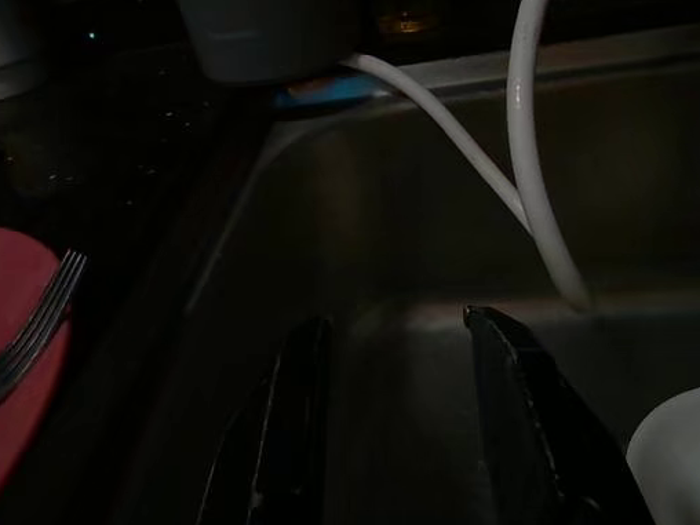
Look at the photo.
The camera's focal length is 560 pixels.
Looking at this photo, what's the depth of the spot at pixel (x=152, y=306)? Tell me briefly.
=> 20.7 cm.
Range to the spot at pixel (x=624, y=291)? Tell me briefly.
=> Close to 40.0 cm.
How do the spot at pixel (x=256, y=200) and the spot at pixel (x=467, y=288) compare, which is closer to the camera? Tell me briefly.
=> Closer: the spot at pixel (x=256, y=200)
What's the z-distance of the spot at pixel (x=491, y=73) from the camera? Tell me briefly.
=> Around 34.6 cm.
Work out how far the spot at pixel (x=26, y=79) is from the spot at pixel (x=420, y=139). Tell me briefly.
=> Estimated: 31.4 cm.
Along the optical axis, what's the offset from the spot at pixel (x=420, y=139) to the spot at pixel (x=26, y=79)? Tell me briefly.
=> by 7.8 cm
Can you measure the spot at pixel (x=624, y=291) to the spot at pixel (x=467, y=288)? Tell me briefly.
=> Around 11.2 cm, point to point.
